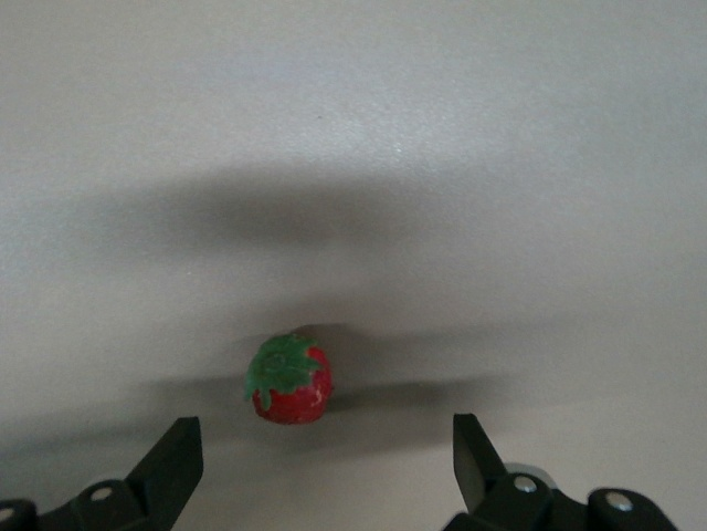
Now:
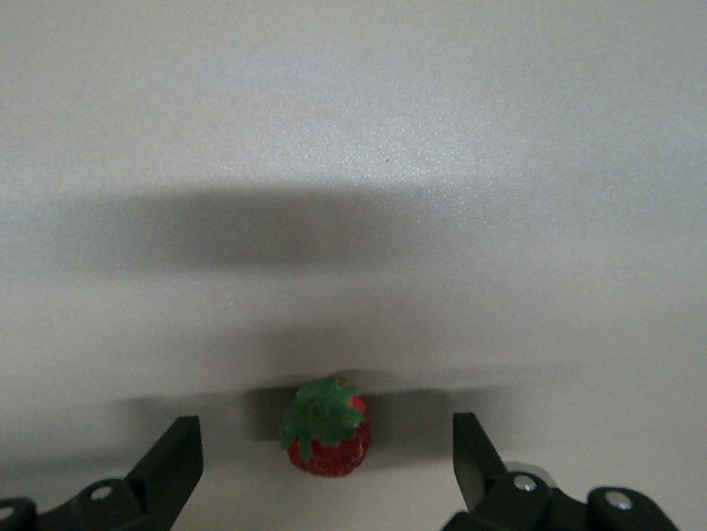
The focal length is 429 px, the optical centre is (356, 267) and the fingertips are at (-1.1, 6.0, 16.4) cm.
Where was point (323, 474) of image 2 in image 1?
[284, 421]
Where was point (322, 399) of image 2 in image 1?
[279, 352]
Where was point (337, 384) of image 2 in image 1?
[295, 337]
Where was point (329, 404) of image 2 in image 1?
[286, 356]
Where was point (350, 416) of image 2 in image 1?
[306, 365]
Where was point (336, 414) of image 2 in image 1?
[292, 364]
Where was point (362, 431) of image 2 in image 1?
[320, 379]
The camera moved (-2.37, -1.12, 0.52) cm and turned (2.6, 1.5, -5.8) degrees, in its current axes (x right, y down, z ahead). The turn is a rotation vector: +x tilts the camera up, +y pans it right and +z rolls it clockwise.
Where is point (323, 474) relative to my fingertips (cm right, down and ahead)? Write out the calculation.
Match in image 1: (284, 421)
Lens distortion: small
With the camera's turn undone = (284, 421) rotated by (-2.6, -1.5, 5.8) degrees = (254, 435)
Parallax in x = 254 - 323 = -69 px
Pixels from centre = 254 - 356 = -102 px
Depth = (focal length * move right - pixels from centre * move ahead) / parallax = (429 * (-2.37) - (-102) * 0.52) / (-69) = (-1016.73 - (-53.04)) / (-69) = -963.69 / (-69) = 14.0 cm
Right of the camera = (x - centre x) * depth / focal length = (323 - 356) * 14.0 / 429 = -1.1 cm
Down from the camera = (y - centre y) * depth / focal length = (474 - 267) * 14.0 / 429 = 6.8 cm
Offset = (right, down, depth) - fingertips = (-1.1, 6.8, 14.0) - (-1.1, 6.0, 16.4) = (0.0, 0.8, -2.4) cm
Is that point where the fingertips would close? yes
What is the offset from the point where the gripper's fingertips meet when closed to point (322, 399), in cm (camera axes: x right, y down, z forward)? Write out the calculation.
Match in image 1: (279, 352)
Lens distortion: small
With the camera's turn undone = (279, 352) rotated by (-2.6, -1.5, 5.8) degrees = (257, 364)
Parallax in x = 257 - 322 = -65 px
Pixels from centre = 257 - 356 = -99 px
Depth = (focal length * move right - pixels from centre * move ahead) / parallax = (429 * (-2.37) - (-99) * 0.52) / (-65) = (-1016.73 - (-51.48)) / (-65) = -965.25 / (-65) = 14.8 cm
Right of the camera = (x - centre x) * depth / focal length = (322 - 356) * 14.8 / 429 = -1.2 cm
Down from the camera = (y - centre y) * depth / focal length = (399 - 267) * 14.8 / 429 = 4.6 cm
Offset = (right, down, depth) - fingertips = (-1.2, 4.6, 14.8) - (-1.1, 6.0, 16.4) = (-0.1, -1.4, -1.6) cm
Is that point where the fingertips would close? maybe
